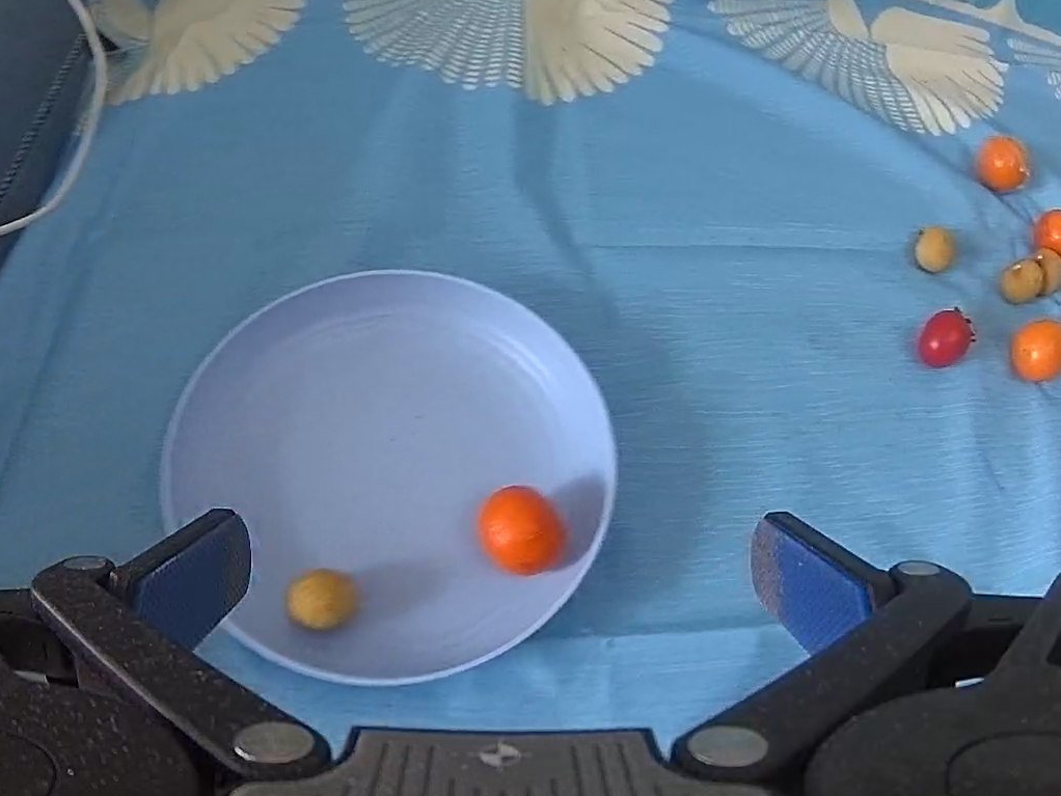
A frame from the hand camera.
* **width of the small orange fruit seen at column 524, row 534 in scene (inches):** 1.4
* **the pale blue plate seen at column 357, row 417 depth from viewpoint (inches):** 13.6
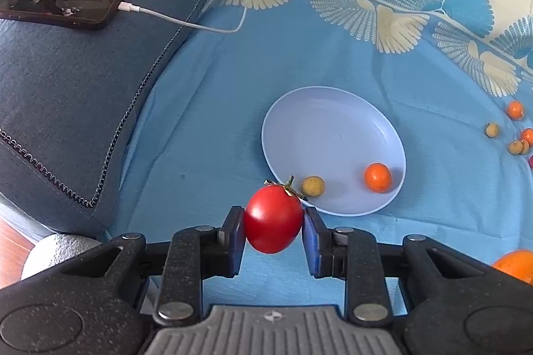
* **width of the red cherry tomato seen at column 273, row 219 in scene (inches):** 1.0
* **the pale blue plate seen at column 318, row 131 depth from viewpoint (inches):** 17.3
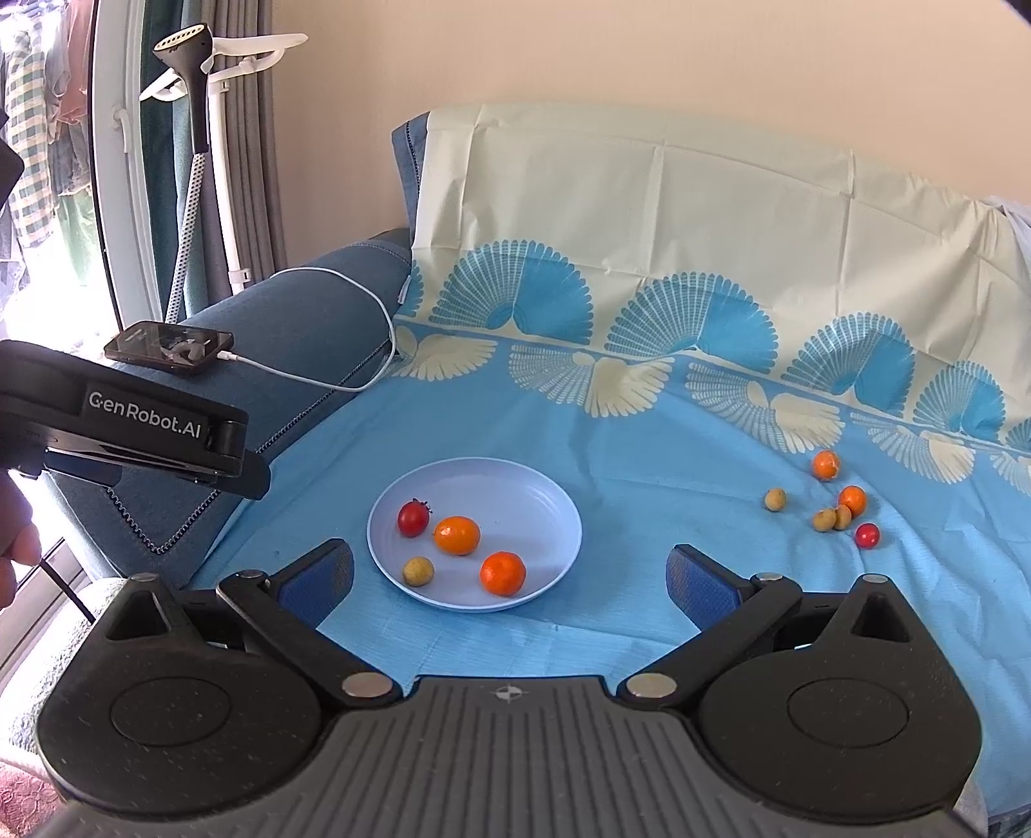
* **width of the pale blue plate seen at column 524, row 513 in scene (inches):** 7.5
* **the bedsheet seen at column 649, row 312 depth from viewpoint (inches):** 27.4
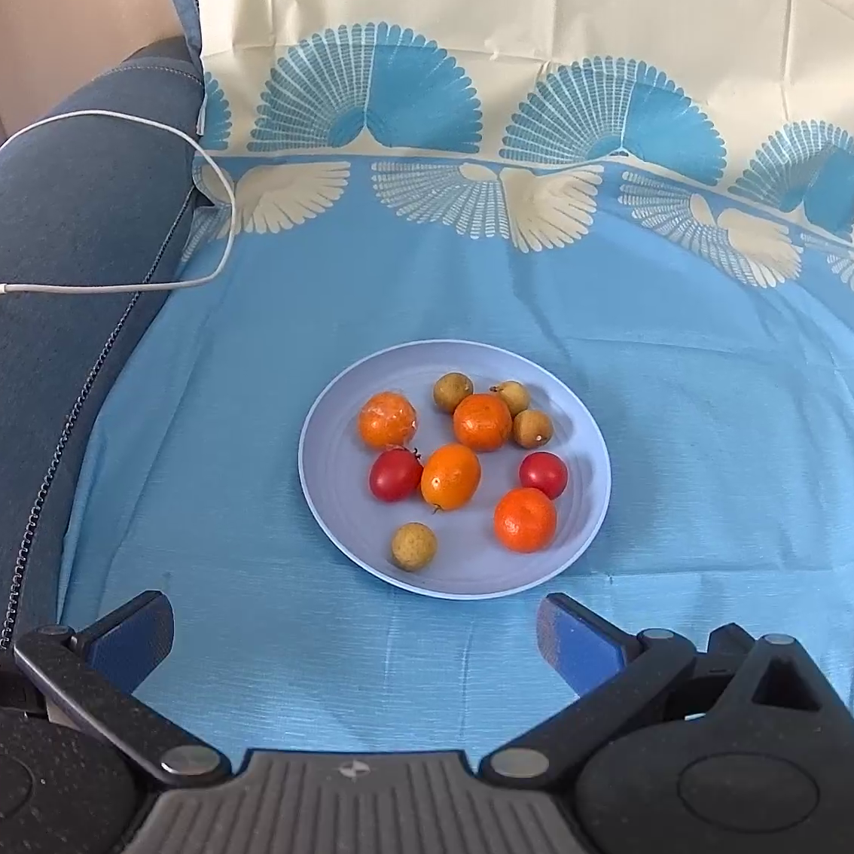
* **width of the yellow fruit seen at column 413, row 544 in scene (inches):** 1.1
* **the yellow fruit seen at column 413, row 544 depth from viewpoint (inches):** 11.9
